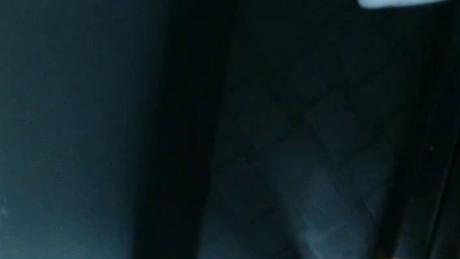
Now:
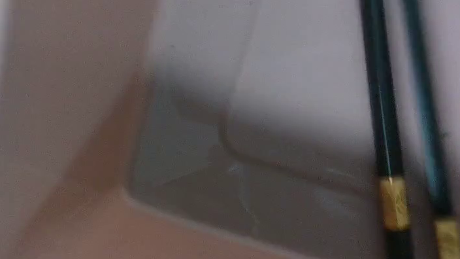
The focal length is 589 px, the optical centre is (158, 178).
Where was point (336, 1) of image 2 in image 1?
out of view
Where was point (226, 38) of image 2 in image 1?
out of view
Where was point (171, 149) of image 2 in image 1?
out of view
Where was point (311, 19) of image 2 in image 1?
out of view
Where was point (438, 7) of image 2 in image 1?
out of view
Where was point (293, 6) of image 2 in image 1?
out of view
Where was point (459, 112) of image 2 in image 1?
out of view
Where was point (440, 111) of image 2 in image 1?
out of view
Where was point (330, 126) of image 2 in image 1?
out of view
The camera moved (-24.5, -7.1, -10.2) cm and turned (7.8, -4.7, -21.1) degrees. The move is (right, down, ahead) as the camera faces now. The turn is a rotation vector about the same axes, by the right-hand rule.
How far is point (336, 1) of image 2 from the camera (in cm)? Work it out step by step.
In image 1: out of view, so can't triangulate
Estimated depth ≈ 22.2 cm
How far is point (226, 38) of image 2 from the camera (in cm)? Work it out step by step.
In image 1: out of view, so can't triangulate
Estimated depth ≈ 22.9 cm
